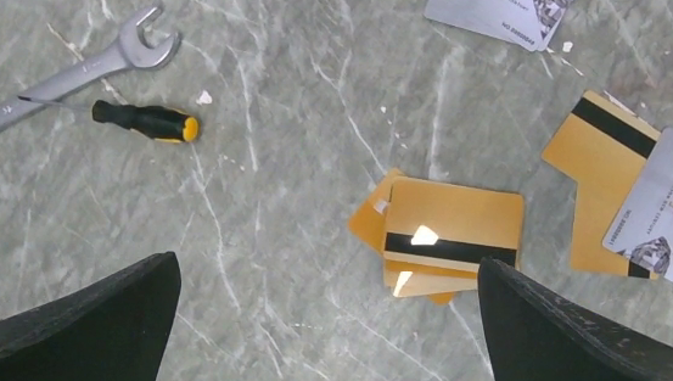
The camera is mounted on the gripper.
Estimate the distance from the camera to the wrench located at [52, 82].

17 inches.

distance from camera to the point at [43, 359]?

3 inches.

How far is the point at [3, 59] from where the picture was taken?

18 inches.

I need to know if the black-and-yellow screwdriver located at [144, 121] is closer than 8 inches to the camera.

No.

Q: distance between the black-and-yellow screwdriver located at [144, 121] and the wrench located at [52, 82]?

4 inches.

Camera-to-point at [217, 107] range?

16 inches.

